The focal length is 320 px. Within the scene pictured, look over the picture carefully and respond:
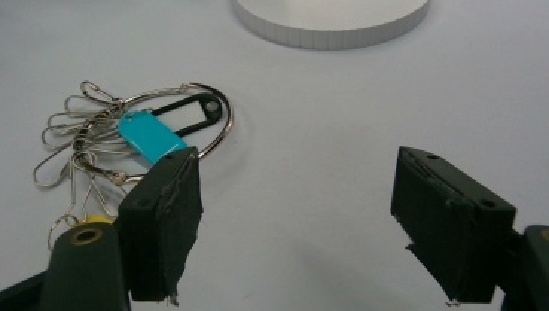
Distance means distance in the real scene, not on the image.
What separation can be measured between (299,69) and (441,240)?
170 mm

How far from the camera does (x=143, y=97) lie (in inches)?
8.46

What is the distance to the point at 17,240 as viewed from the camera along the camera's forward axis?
15.9 cm

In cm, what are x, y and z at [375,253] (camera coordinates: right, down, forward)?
(4.5, 4.4, 14.6)

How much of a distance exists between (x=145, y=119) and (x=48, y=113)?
84 mm

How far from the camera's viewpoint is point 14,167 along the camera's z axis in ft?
0.61

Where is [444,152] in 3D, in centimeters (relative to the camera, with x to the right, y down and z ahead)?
(9.2, -0.2, 17.7)

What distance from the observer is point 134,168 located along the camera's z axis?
18.2 cm

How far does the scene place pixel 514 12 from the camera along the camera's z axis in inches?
9.92

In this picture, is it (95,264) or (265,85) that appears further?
(265,85)

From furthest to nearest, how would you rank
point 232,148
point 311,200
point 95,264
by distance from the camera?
point 232,148 → point 311,200 → point 95,264

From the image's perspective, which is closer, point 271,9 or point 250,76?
point 250,76

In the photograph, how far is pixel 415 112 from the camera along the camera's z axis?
19.6cm

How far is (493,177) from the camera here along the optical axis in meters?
0.17

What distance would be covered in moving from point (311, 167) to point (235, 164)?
42 millimetres

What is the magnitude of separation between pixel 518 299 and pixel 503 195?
0.12 m

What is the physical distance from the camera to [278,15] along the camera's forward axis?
0.24 meters
